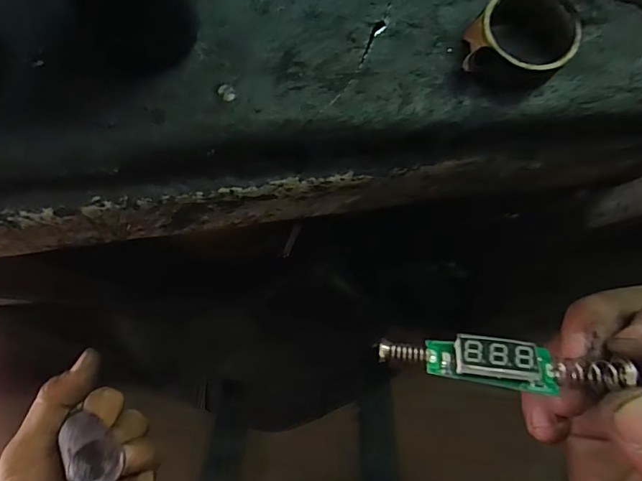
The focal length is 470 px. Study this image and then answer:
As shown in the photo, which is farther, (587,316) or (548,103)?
(548,103)

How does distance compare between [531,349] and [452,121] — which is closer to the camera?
[531,349]

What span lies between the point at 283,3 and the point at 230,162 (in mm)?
80

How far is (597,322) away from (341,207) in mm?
152

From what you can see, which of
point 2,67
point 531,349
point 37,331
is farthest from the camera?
point 37,331

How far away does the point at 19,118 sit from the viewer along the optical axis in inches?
8.13

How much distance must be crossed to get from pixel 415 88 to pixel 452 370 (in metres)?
0.132

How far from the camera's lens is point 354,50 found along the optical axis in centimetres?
22.1

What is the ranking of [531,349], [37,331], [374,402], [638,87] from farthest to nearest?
[37,331] → [374,402] → [638,87] → [531,349]

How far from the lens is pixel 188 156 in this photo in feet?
0.703

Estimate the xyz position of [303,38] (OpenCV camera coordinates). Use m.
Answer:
(-0.008, -0.095, 0.221)

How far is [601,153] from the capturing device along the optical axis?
10.57 inches

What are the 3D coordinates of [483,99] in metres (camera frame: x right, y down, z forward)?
(0.075, -0.065, 0.223)

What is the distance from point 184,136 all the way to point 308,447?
348mm

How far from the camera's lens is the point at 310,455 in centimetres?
44.3

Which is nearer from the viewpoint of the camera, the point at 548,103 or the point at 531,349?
the point at 531,349

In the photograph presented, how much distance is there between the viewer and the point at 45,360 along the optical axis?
0.661 meters

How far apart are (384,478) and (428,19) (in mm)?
377

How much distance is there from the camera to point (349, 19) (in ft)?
0.738

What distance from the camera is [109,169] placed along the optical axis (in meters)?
0.207

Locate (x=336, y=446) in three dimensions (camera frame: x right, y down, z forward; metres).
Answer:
(0.015, 0.202, 0.456)

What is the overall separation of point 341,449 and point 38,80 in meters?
0.398

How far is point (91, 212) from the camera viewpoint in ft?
0.734
